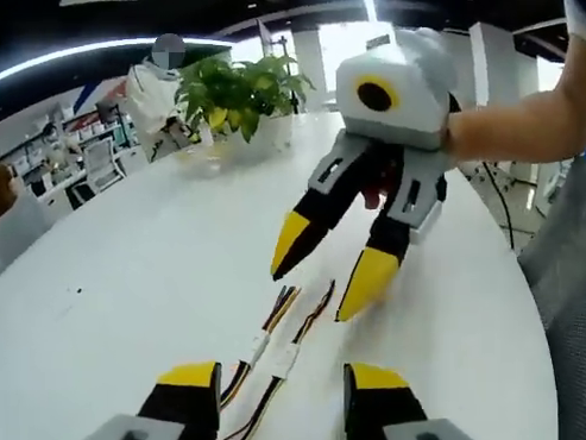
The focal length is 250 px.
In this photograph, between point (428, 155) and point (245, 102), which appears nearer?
point (428, 155)

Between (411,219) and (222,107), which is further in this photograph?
(222,107)

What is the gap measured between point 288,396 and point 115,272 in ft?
1.014

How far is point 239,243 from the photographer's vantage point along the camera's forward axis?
1.083 feet

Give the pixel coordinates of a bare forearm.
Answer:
[527,118]

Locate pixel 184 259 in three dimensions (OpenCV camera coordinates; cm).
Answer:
(-14.4, 5.1, 31.0)

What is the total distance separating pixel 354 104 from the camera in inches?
6.14

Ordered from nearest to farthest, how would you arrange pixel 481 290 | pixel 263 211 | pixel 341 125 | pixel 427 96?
1. pixel 427 96
2. pixel 481 290
3. pixel 263 211
4. pixel 341 125

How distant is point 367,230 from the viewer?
1.050 feet

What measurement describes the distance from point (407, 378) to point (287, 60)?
69.7 cm

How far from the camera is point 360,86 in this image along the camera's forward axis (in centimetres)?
14.0

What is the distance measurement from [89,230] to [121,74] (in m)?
5.747

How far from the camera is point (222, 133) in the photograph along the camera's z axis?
2.039ft

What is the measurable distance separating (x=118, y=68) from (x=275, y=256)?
6183 mm

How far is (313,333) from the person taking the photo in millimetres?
195

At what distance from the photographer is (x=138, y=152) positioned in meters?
2.722

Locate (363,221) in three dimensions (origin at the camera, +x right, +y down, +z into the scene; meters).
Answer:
(0.097, 0.001, 0.339)

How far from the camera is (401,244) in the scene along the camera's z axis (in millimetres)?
139
